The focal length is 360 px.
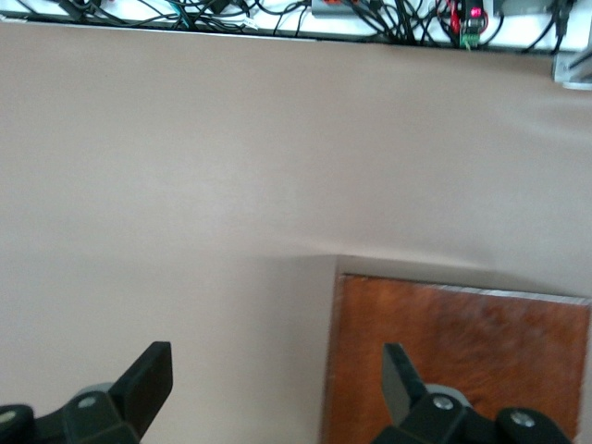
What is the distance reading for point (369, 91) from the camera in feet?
1.930

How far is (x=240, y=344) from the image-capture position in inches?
23.98

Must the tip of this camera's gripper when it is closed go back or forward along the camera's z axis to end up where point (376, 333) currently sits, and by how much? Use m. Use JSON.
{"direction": "forward", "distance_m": 0.218}

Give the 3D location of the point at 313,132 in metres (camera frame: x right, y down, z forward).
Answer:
(0.024, -0.155, 0.596)

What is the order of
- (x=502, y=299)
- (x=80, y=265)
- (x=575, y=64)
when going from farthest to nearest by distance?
(x=80, y=265), (x=575, y=64), (x=502, y=299)

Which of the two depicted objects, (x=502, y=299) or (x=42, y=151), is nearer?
(x=502, y=299)

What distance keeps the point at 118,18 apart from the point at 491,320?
0.737 metres

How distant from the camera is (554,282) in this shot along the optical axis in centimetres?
56.6

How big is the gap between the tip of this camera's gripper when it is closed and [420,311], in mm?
256

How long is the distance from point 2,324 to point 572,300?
0.872 m

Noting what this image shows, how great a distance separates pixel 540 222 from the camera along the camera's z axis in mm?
567

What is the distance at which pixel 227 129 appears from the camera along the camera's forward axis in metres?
0.608

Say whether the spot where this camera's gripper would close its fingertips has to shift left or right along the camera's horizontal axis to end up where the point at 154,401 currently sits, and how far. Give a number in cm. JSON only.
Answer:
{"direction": "left", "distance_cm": 4.5}

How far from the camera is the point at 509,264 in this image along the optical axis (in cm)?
57.1

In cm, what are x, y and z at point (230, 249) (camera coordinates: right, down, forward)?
(-11.6, 3.9, 60.9)

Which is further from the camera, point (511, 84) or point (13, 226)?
point (13, 226)

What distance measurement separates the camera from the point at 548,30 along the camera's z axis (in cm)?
55.6

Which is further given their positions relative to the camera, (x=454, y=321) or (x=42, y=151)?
(x=42, y=151)

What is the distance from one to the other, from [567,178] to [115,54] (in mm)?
785

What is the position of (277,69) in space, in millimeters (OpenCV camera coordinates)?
(-35, -263, 601)

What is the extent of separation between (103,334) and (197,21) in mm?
572

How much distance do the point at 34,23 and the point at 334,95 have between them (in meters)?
0.552

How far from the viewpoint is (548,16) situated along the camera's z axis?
0.564m

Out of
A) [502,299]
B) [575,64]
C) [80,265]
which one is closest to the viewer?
[502,299]

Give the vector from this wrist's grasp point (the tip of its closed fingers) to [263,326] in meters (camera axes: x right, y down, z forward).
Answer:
(-0.050, 0.107, 0.441)

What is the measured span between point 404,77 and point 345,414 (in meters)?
0.505

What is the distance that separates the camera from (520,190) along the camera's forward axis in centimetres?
56.9
